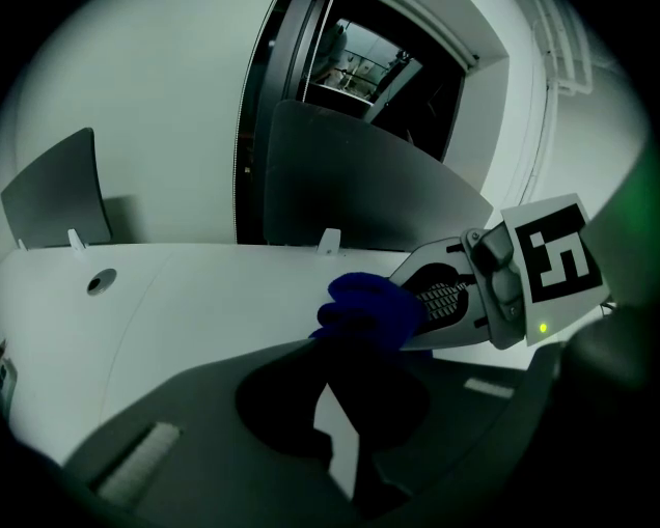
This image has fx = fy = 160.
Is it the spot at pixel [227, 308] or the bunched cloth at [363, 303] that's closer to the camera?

the bunched cloth at [363, 303]

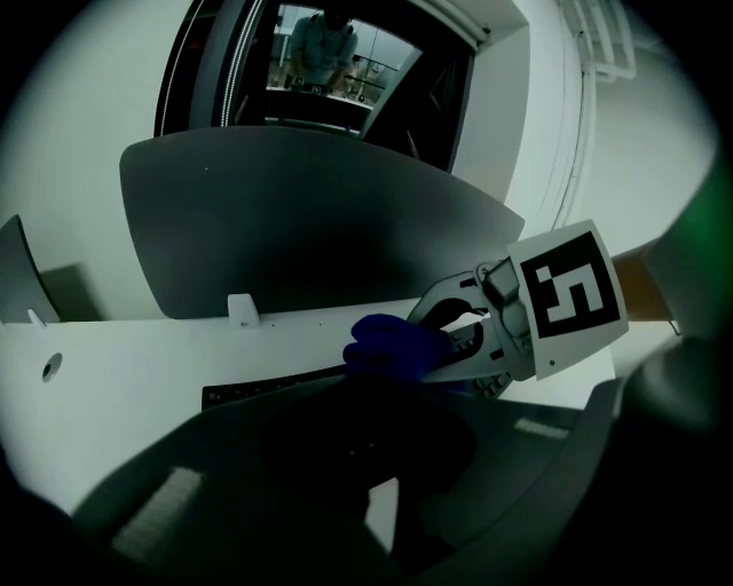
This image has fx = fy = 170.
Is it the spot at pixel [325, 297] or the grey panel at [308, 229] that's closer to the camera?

the grey panel at [308, 229]

